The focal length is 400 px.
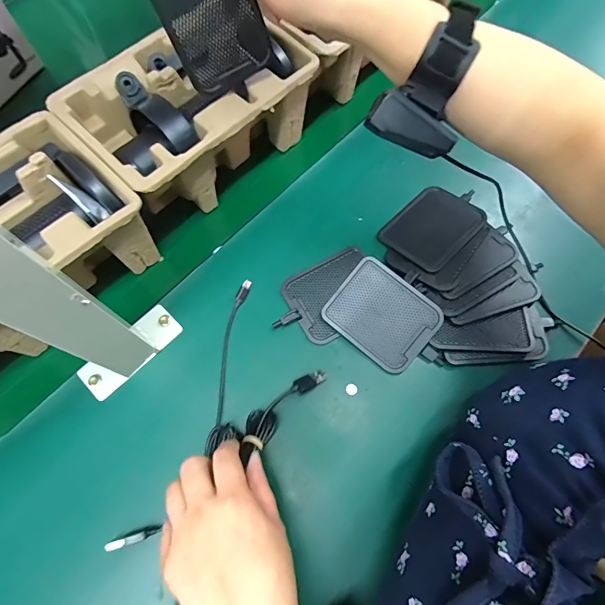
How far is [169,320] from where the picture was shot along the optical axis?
0.40m

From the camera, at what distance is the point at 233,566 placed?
231 millimetres

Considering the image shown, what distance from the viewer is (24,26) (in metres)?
0.89

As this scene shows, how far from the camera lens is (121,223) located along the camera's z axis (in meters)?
0.33

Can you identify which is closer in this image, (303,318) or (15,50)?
(303,318)

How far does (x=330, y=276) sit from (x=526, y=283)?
0.20 meters

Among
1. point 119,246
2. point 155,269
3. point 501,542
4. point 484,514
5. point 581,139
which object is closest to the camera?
point 501,542

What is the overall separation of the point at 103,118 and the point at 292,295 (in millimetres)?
263

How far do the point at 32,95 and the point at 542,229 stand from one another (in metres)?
0.67

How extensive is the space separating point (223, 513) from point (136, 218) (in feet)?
0.85

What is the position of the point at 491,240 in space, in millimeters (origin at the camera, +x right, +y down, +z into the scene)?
(201, -66, 419)

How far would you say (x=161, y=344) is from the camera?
1.274 ft

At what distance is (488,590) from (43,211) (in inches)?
17.59

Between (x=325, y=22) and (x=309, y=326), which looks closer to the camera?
(x=325, y=22)

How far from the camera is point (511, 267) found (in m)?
0.41

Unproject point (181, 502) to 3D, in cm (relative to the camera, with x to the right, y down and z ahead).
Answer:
(-8.1, 13.5, 26.5)

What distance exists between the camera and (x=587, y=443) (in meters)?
0.20

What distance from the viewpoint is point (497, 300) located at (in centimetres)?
39.5

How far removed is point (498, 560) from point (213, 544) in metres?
0.15

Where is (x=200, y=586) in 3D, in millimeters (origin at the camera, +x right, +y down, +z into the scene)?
(-60, 168, 234)

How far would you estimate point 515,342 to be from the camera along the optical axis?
379 mm

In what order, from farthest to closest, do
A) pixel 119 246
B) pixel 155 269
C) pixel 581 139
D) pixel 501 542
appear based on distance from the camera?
pixel 155 269, pixel 119 246, pixel 581 139, pixel 501 542

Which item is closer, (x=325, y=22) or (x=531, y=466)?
(x=531, y=466)
